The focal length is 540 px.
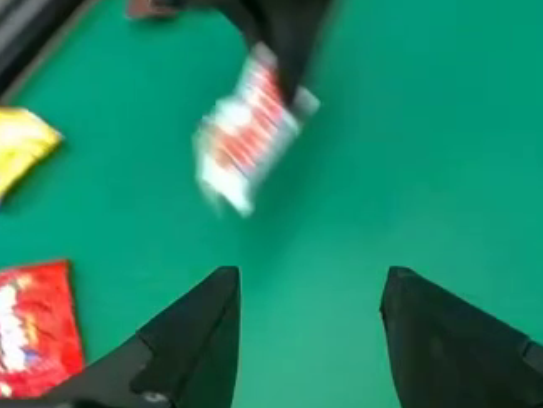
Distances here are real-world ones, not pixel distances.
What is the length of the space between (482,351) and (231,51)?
38.0 cm

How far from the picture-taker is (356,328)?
0.938 feet

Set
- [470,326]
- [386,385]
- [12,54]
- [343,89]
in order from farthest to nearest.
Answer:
[12,54] > [343,89] > [386,385] > [470,326]

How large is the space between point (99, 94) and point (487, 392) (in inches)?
15.30

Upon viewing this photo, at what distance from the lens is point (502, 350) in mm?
69

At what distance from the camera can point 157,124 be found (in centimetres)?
38.0

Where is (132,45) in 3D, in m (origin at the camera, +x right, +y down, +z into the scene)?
(-0.113, -0.128, 0.433)

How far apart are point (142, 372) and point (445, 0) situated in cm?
43.6

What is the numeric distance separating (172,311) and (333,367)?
20.9 centimetres

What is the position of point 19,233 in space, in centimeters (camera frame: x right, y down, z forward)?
(-16.1, 1.9, 33.7)

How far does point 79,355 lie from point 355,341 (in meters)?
0.146

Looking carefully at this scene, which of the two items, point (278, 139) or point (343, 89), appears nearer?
point (278, 139)

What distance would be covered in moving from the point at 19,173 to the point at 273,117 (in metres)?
0.182

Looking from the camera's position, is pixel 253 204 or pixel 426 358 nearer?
pixel 426 358

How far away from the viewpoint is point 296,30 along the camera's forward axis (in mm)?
296

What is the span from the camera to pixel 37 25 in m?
0.438

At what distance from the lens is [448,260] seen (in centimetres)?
30.4

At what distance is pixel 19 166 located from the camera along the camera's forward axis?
14.02 inches

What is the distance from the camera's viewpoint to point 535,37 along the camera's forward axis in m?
0.398

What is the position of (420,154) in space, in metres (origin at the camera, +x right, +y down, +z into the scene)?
(0.094, -0.031, 0.347)

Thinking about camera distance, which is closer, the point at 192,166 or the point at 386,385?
the point at 386,385

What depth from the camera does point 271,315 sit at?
294 millimetres

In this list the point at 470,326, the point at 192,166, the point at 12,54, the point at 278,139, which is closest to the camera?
the point at 470,326
